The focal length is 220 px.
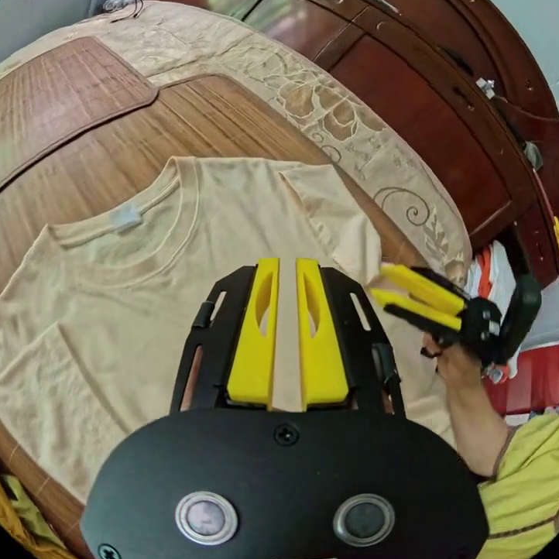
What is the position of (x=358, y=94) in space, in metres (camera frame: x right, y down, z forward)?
(0.251, -0.586, 0.511)

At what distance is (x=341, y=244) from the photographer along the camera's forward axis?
1.432 ft

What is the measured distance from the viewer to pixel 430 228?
22.00 inches

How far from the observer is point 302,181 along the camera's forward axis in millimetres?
437

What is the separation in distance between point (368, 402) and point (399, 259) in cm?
53.6

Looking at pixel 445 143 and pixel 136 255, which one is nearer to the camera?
pixel 136 255

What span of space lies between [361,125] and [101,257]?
0.704 metres

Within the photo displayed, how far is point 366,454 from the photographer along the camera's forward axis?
0.141 feet

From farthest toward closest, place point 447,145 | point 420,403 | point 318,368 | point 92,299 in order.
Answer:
point 447,145
point 420,403
point 92,299
point 318,368

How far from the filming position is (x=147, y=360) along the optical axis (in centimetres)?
25.7

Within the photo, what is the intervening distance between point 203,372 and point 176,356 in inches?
9.63

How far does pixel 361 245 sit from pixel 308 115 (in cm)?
40.9

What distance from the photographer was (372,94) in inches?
19.41

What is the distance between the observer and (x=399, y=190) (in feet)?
1.778

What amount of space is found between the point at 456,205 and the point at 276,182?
630 millimetres

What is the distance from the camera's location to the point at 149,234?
30.0cm

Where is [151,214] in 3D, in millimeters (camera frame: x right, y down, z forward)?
(-207, -102, 307)

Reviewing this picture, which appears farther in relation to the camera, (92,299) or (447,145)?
(447,145)

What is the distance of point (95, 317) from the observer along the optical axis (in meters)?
0.240

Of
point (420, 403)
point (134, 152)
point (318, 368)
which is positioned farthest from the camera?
point (420, 403)

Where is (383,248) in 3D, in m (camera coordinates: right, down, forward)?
(0.256, -0.073, 0.495)

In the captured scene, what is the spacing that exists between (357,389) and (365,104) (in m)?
0.787

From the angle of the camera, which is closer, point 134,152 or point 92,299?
point 92,299
